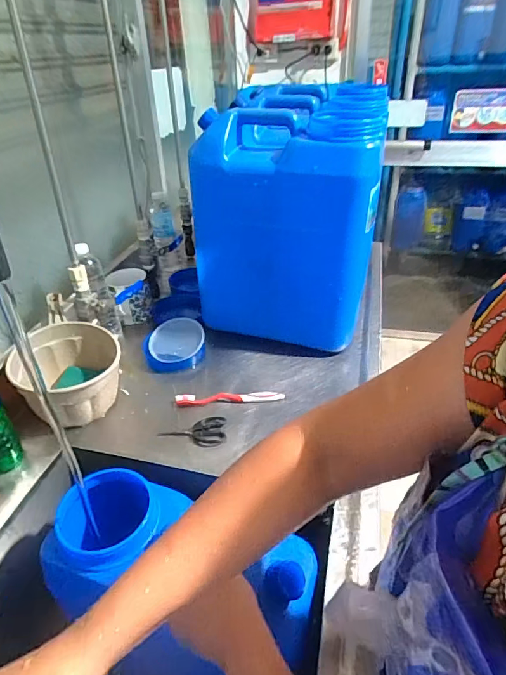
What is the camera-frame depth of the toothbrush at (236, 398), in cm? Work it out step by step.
Edges: (174, 401), (284, 395)
True size across the line of sight: about 19.4 cm
Size in pixels = sqrt((284 - 174)^2 + (401 - 395)^2) = 110 px
Focal length: about 430 px
Depth = focal length * true size / size in pixels = 430 * 19.4 / 110 = 75.8 cm
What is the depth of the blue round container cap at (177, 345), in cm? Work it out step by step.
Edges: (143, 345), (205, 345)
True size across the line of sight: about 12.4 cm
Size in pixels = 205 - 143 = 62 px
Depth = focal length * true size / size in pixels = 430 * 12.4 / 62 = 86.0 cm
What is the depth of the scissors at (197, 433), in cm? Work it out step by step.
Edges: (160, 436), (221, 416)
True size across the line of sight: about 10.2 cm
Size in pixels = sqrt((221 - 160)^2 + (436 - 416)^2) = 64 px
Depth = focal length * true size / size in pixels = 430 * 10.2 / 64 = 68.5 cm
